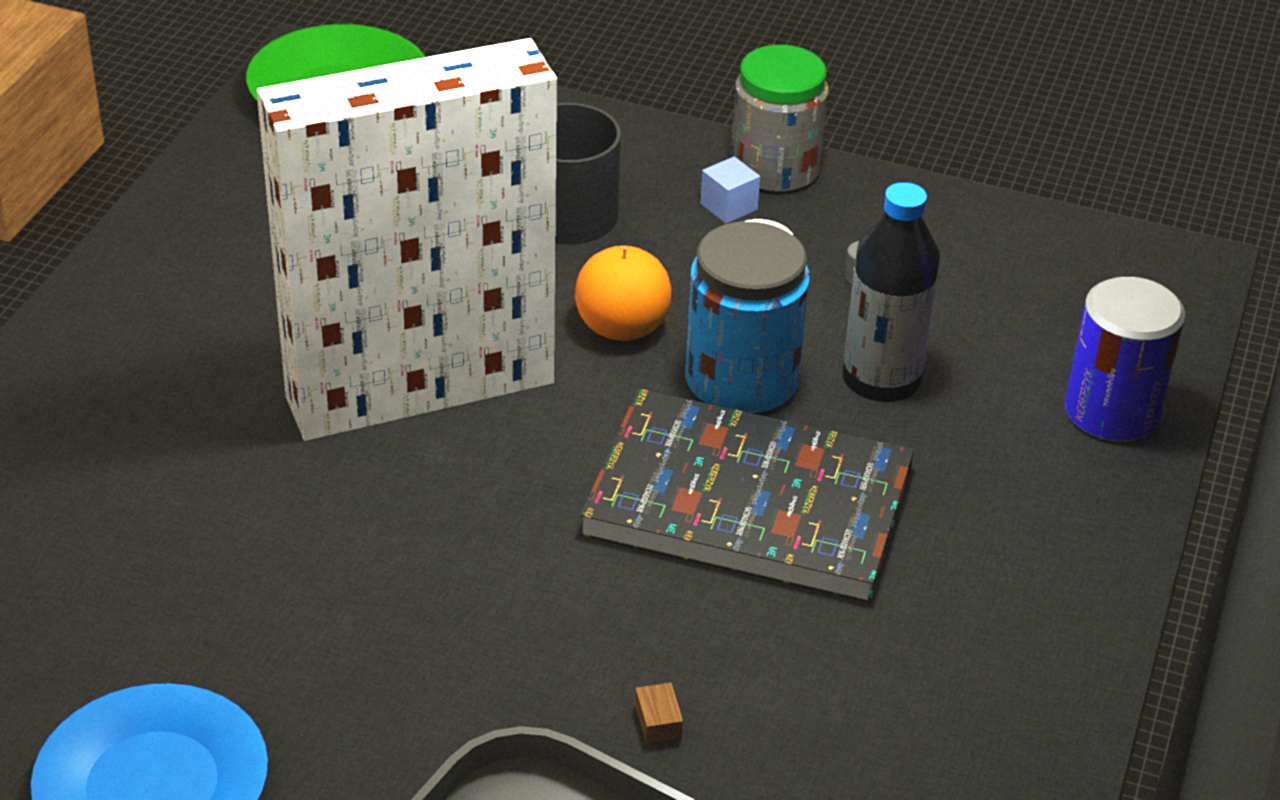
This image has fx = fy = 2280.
Pixel (504, 94) appears at a camera distance of 160 cm.
Out of pixel (947, 64) and the bottle near (892, 300), closest to the camera is the bottle near (892, 300).
Looking through the camera, the cube near (730, 189) is about 193 cm away.
The can near (1124, 358) lies at roughly 170 cm from the camera.
Going straight from the can near (1124, 358) to the bottle near (892, 300) covers 18 cm.
Pixel (679, 415) is at a depth of 174 cm.
The segment joining pixel (947, 64) and the cube near (730, 189) has a length of 203 cm.
From the look of it, pixel (722, 333) is 172 cm from the camera.
